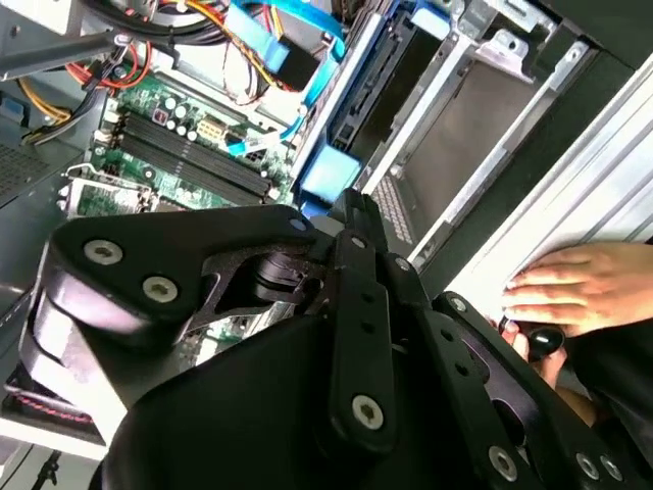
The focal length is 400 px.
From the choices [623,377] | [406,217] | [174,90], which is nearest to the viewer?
[406,217]

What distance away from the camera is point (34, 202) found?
1.000 ft

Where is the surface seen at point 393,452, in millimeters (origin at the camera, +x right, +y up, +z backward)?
(12, -36, -68)

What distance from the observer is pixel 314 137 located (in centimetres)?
20.9

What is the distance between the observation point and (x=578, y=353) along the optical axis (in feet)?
1.74

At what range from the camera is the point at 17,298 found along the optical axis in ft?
1.16

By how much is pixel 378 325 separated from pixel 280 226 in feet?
0.13

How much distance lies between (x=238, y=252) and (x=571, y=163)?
1.247 feet

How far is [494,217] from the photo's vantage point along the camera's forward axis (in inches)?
7.99

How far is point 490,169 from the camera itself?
7.71 inches

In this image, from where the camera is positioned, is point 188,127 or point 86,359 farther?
point 188,127

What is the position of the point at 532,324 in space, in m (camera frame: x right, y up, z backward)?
(0.223, -0.087, -0.431)

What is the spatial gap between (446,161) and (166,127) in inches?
8.86

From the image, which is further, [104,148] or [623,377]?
[623,377]

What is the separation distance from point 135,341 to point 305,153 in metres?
0.16

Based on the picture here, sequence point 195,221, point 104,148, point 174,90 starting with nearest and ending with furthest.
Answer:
point 195,221, point 174,90, point 104,148

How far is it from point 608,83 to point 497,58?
0.167 ft

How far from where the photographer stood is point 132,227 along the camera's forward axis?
0.268 ft

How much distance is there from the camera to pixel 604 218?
0.40m

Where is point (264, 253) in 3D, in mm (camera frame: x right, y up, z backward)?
(-16, -3, -107)

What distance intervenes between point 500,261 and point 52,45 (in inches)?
16.48

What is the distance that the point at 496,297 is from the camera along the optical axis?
1.495 feet

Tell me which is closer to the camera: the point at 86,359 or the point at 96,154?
the point at 86,359
